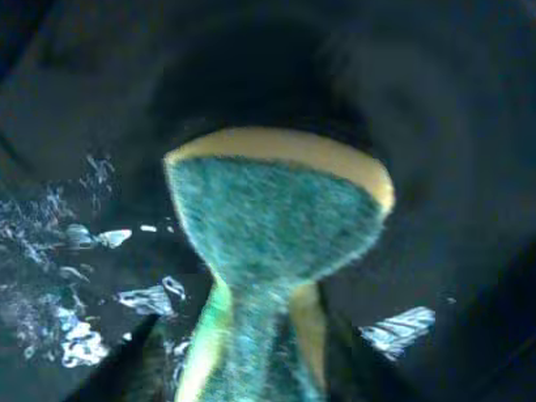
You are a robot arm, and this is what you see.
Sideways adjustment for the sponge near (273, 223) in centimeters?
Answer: right: 0.6 cm
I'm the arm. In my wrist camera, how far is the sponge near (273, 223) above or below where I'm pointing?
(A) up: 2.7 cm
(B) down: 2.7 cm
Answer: A
